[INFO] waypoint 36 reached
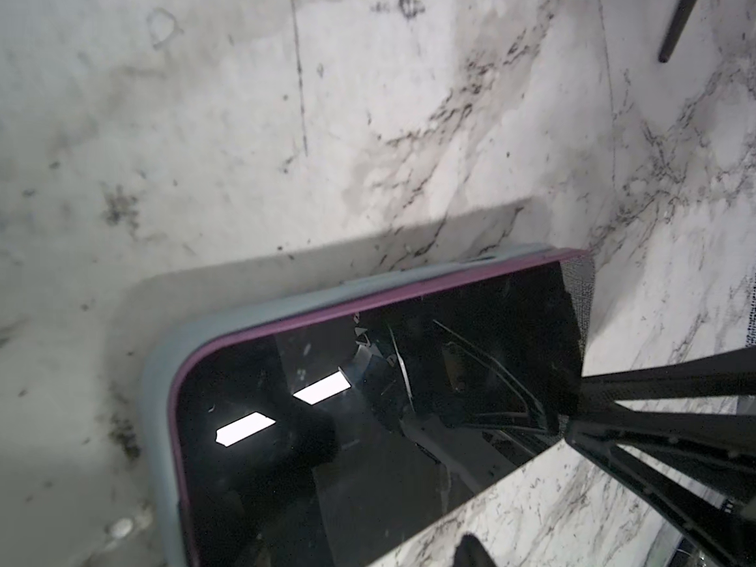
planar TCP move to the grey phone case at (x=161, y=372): Left by 36 millimetres, up by 41 millimetres.
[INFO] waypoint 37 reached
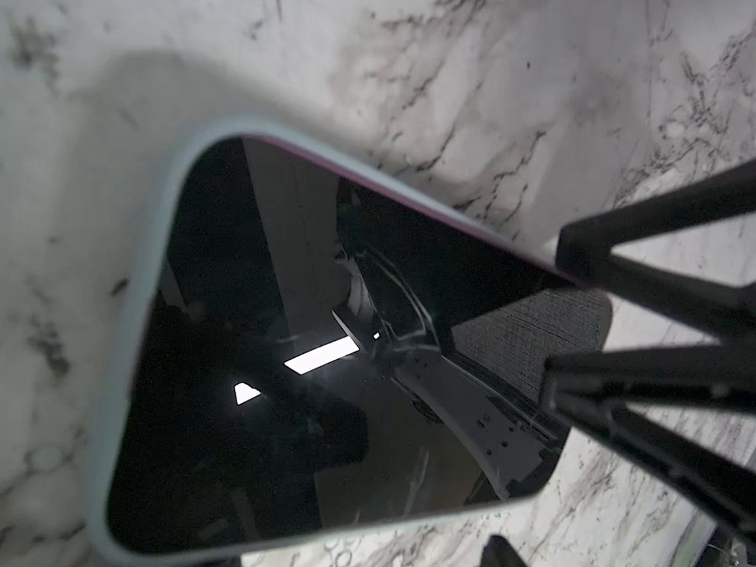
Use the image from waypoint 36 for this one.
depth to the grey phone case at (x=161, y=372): 82 millimetres.
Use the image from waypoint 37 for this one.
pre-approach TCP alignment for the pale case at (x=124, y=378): Left by 36 millimetres, up by 48 millimetres.
